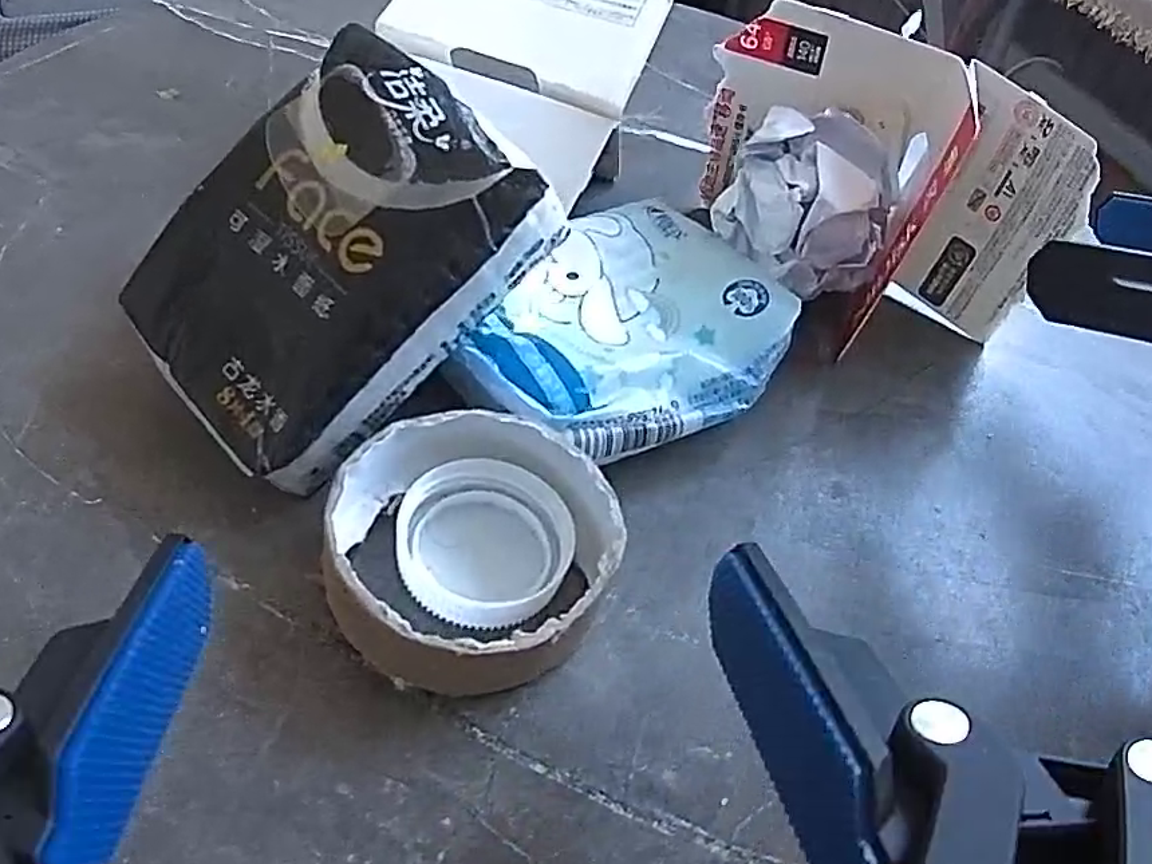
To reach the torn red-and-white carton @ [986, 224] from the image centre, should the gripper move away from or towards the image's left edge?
away from
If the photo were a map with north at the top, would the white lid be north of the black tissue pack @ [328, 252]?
no
